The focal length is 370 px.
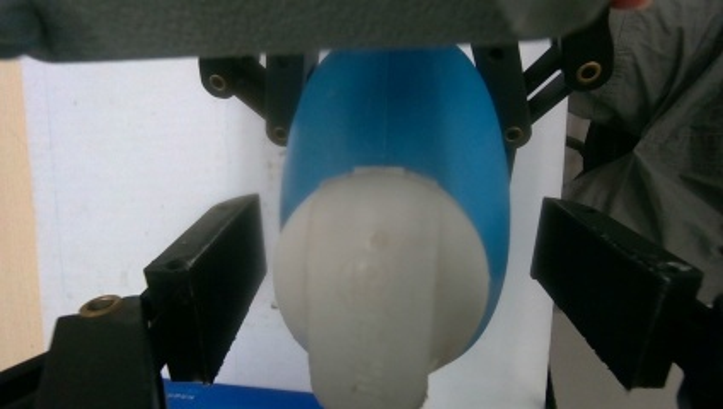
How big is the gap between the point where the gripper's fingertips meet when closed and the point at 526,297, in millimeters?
269

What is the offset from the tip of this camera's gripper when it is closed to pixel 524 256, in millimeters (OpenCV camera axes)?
(135, 38, 215)

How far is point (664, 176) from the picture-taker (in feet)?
1.367

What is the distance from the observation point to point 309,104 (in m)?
0.083

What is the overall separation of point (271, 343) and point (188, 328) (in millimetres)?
291

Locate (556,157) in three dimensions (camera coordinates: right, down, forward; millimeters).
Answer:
(167, -41, 317)

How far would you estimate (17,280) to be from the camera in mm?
392

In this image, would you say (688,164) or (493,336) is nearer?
(493,336)

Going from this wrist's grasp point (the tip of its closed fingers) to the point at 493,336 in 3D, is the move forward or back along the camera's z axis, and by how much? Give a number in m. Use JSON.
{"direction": "forward", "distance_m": 0.224}

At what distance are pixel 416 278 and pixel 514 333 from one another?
0.346 meters

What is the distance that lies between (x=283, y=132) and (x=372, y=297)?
6.1 cm

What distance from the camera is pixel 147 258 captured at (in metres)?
0.358

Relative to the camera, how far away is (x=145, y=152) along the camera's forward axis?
34.7cm

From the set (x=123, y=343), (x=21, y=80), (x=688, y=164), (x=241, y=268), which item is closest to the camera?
(x=123, y=343)

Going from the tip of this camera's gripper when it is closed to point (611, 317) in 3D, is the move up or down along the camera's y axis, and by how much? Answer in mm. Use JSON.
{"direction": "down", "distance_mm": 22}

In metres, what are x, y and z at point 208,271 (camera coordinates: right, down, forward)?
(-0.038, 0.017, 0.093)

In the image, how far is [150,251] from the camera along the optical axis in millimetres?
357

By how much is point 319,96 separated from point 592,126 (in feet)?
2.076

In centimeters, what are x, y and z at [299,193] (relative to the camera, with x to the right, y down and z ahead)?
(-1.1, -0.2, 6.6)

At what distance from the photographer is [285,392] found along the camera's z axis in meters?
0.356

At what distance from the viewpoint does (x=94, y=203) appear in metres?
0.357

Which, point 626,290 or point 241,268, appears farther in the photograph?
point 241,268

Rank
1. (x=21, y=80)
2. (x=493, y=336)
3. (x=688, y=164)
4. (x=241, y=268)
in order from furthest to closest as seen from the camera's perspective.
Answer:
(x=688, y=164)
(x=21, y=80)
(x=493, y=336)
(x=241, y=268)

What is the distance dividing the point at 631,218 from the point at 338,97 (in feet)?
1.611

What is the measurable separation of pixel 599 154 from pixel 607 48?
593 millimetres

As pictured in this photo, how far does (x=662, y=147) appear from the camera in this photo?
0.416m

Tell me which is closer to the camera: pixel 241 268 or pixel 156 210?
pixel 241 268
